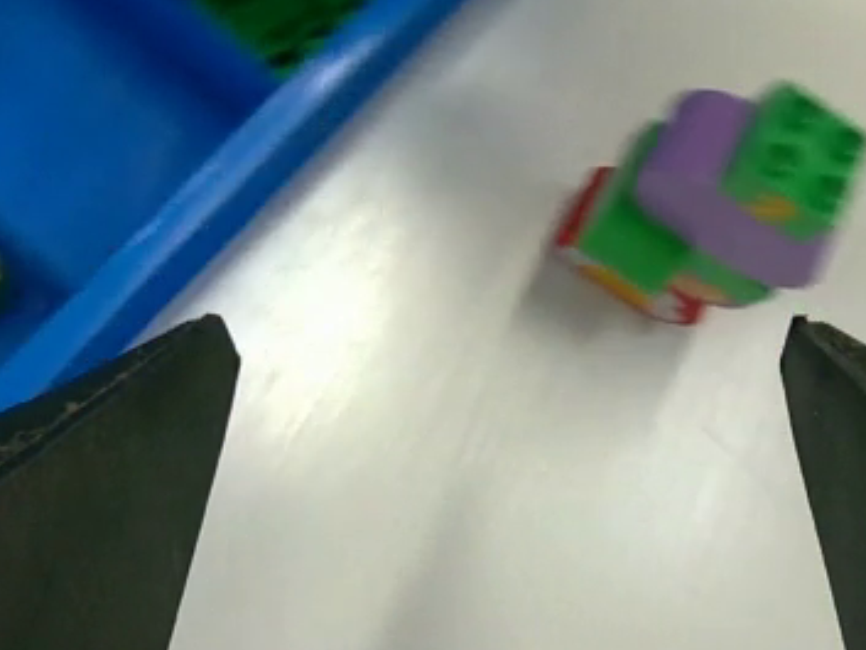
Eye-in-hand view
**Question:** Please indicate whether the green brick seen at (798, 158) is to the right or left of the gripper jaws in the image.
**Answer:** Right.

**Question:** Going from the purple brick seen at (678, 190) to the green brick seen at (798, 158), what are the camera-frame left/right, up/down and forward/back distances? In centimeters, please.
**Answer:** 2.9 centimetres right, then 0.8 centimetres up, then 2.4 centimetres back.

